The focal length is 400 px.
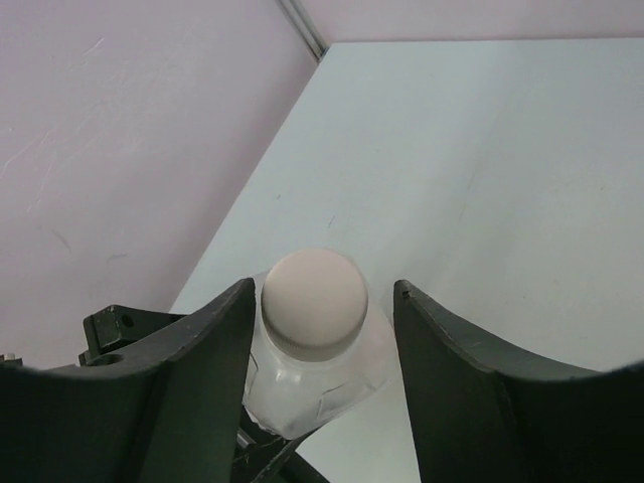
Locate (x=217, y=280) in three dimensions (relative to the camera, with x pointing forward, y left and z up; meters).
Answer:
(0.729, 0.201, -0.067)

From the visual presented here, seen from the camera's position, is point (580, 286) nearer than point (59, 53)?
Yes

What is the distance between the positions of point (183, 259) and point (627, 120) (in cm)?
77.2

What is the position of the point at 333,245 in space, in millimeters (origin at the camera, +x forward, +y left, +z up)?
(631, -11, -1)

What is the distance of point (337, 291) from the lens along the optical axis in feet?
0.478

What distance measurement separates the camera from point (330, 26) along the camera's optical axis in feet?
2.702

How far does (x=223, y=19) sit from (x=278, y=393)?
0.737 meters

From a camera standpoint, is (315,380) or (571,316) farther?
(571,316)

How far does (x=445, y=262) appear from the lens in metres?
0.528

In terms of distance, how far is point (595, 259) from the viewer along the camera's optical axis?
0.441m

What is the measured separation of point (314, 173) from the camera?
2.365 feet

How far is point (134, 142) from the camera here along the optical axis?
674 millimetres

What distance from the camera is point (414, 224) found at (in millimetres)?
574

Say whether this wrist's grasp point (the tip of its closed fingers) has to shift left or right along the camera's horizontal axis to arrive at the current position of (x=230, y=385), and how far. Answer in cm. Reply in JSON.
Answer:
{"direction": "left", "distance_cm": 2.6}

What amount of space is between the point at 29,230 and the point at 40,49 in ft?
0.866

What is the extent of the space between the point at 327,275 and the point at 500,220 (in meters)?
0.433

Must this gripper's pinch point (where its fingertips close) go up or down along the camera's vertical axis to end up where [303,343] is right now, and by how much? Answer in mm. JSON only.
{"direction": "down", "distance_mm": 19}

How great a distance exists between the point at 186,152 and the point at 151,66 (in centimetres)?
15.7

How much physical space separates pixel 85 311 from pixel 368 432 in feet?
1.777

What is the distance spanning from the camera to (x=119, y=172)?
0.670 meters

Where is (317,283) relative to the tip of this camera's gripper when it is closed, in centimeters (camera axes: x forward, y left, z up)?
(-0.3, 0.2, 0.2)

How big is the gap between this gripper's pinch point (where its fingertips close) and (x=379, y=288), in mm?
419

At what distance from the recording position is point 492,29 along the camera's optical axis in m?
0.636

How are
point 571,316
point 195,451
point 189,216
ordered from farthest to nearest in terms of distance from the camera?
point 189,216 → point 571,316 → point 195,451

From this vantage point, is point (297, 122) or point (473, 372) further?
point (297, 122)

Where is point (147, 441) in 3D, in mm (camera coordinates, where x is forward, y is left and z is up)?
(63, 29, -32)

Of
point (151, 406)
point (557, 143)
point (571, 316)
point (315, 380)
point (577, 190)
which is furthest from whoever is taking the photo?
point (557, 143)
